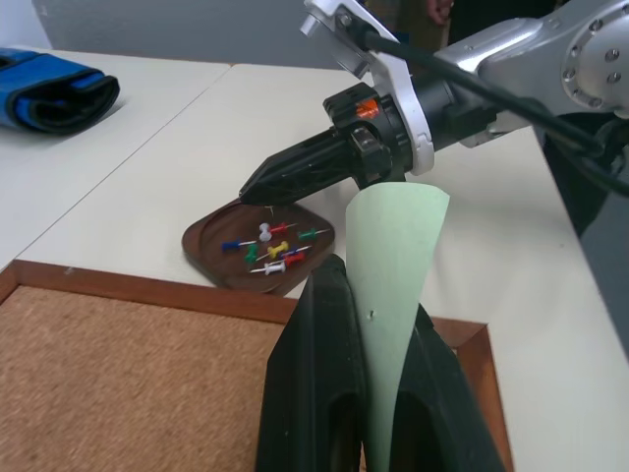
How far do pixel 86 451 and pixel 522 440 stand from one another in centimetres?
19.4

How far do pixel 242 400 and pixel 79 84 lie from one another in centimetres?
41.6

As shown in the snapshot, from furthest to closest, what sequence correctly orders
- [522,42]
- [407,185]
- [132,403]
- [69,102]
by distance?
[69,102], [522,42], [132,403], [407,185]

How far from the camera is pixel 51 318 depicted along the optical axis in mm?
217

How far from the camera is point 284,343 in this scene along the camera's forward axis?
6.6 cm

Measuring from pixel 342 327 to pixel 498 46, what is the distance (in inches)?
8.17

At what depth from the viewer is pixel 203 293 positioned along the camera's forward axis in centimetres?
22.7

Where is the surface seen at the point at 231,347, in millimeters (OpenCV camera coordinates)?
(-44, 58, 202)

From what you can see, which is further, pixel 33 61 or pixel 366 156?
pixel 33 61

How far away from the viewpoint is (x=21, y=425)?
0.17m

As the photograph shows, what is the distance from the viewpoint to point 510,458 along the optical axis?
16.0 centimetres

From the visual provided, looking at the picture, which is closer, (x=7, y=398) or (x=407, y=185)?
(x=407, y=185)

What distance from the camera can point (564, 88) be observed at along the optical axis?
19.8cm

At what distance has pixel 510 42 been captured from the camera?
0.664 feet

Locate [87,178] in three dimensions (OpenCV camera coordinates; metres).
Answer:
(-0.213, -0.056, 0.357)

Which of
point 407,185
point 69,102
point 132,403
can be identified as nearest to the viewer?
point 407,185

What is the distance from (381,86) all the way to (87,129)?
0.37m

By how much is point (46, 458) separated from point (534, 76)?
0.29m

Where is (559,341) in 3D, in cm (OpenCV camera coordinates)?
(14.0, 5.9, 21.7)

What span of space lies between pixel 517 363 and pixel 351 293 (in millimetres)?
175

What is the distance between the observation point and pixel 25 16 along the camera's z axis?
0.70 m

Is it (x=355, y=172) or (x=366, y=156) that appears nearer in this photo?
(x=366, y=156)

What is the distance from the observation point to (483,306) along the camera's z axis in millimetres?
234
